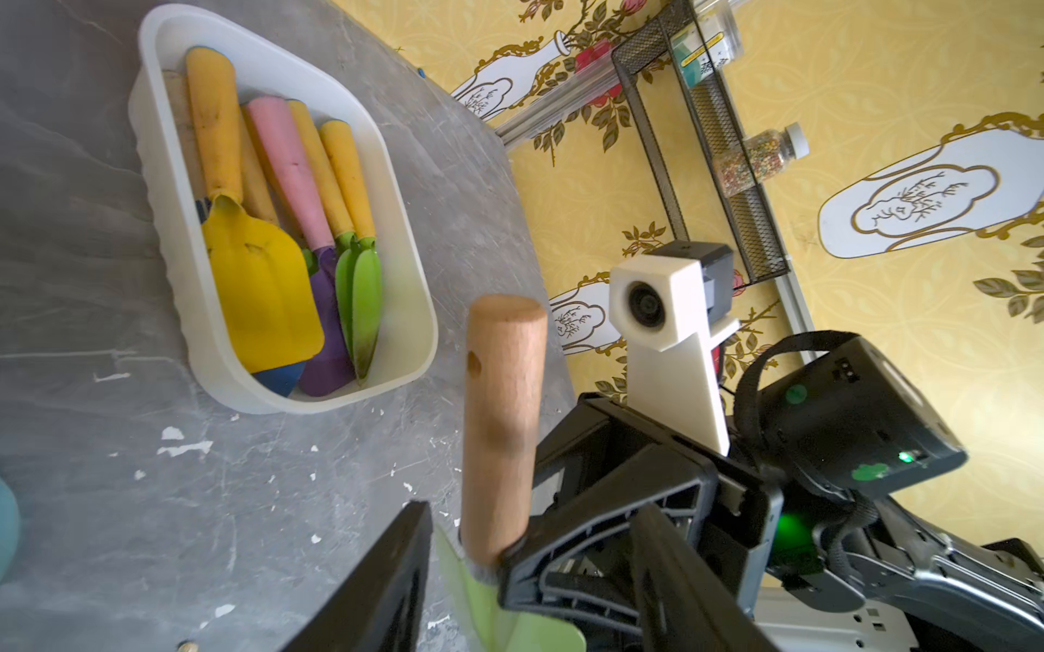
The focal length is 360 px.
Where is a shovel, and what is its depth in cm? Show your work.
Pixel: (259, 268)
Edges: (201, 47), (284, 366)
Size in the image = sqrt((284 - 201)^2 + (366 - 47)^2) = 330 px
Real size: about 19.6 cm
Distance = focal length * real size / size in the image = 360 * 19.6 / 330 = 21.4 cm
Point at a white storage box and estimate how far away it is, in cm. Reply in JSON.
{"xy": [179, 28], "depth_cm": 21.2}
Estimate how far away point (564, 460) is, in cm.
15.4
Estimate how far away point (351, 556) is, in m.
0.266
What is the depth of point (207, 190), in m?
0.215
